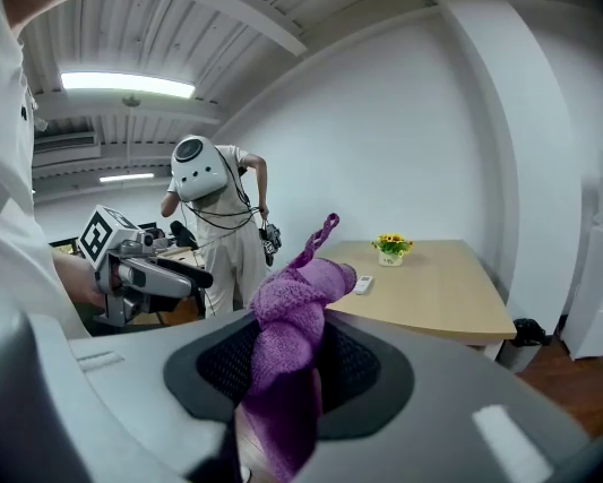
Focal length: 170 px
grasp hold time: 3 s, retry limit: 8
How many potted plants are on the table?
There is one potted plant on the table.

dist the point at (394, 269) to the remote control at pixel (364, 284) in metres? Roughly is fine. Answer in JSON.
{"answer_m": 0.2}

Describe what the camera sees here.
A gripper is holding a knotted purple cloth in a white-walled room, with a wooden table behind it and a person in white wearing a backpack-like device.

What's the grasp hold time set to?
3 seconds

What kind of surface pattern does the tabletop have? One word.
Plain

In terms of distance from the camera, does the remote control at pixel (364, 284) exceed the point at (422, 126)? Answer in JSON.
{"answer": false}

